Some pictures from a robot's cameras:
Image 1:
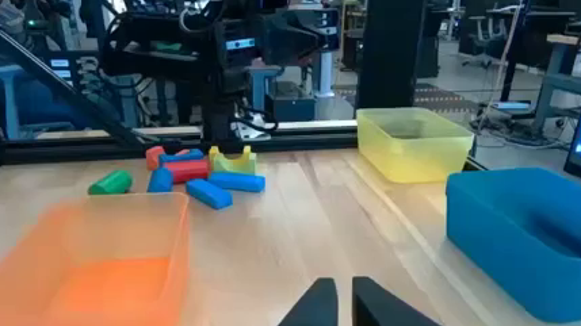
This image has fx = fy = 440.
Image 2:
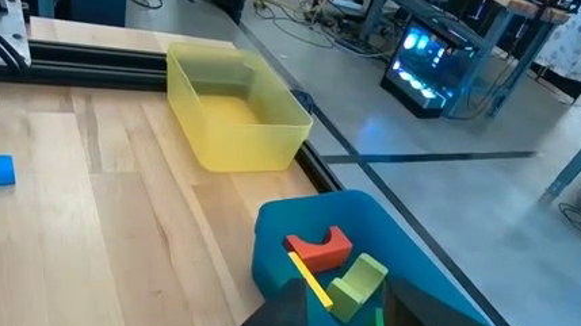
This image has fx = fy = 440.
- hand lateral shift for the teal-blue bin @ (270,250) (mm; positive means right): -33
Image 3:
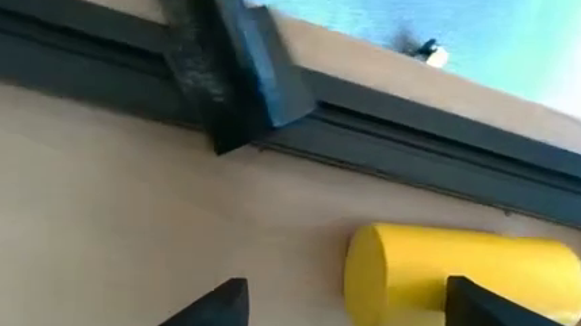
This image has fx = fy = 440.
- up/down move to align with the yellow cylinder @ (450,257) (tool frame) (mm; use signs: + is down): -11
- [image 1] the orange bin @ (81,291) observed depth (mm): 394
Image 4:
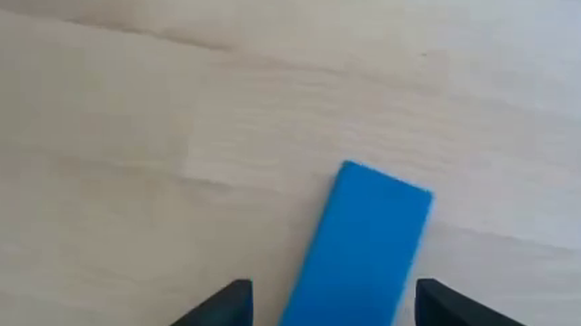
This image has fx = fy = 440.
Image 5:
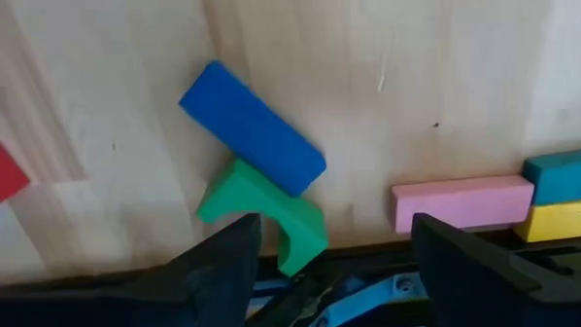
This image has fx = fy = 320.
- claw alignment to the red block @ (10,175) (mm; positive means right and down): (-160, -2)
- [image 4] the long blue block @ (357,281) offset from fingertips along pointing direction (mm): 24
